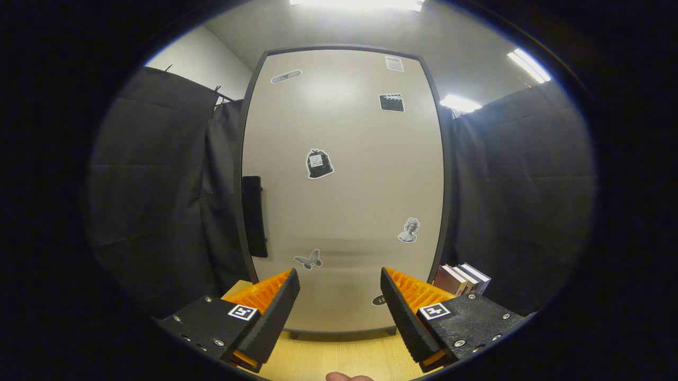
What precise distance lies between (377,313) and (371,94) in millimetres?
503

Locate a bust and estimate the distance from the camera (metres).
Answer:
(408, 230), 0.277 metres

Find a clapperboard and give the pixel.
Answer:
[391,102]

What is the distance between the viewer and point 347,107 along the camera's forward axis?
0.824 ft

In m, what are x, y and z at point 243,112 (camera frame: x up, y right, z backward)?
(0.176, -0.181, -0.241)

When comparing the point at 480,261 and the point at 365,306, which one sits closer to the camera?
the point at 365,306

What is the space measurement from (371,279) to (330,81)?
422 millimetres

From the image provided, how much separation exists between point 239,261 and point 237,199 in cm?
94.4

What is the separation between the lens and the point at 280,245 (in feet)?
0.89

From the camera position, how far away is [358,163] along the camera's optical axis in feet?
0.86

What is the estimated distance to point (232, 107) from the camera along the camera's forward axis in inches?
41.29

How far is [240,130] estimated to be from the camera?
0.24 metres

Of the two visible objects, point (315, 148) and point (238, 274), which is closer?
point (315, 148)

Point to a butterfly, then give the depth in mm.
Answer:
(308, 260), 275 mm

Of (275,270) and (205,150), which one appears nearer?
(275,270)

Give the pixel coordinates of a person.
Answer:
[335, 378]

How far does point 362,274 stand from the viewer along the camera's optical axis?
28.3 cm

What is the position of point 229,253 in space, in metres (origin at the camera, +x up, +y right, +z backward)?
(-0.418, -0.743, -0.891)

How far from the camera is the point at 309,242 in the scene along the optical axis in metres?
0.27

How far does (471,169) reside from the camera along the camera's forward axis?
76.7cm

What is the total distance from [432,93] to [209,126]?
1.50 m
